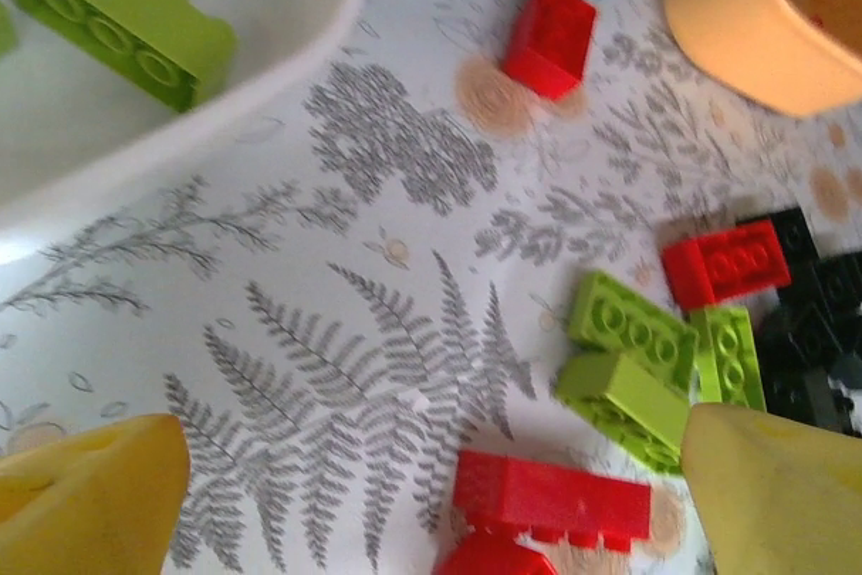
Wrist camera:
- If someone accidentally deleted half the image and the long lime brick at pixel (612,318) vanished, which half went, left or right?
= right
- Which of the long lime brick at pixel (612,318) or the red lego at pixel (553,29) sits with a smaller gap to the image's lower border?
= the long lime brick
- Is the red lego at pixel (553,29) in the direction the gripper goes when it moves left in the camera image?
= no
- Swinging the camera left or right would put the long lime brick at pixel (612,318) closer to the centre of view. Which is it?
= right
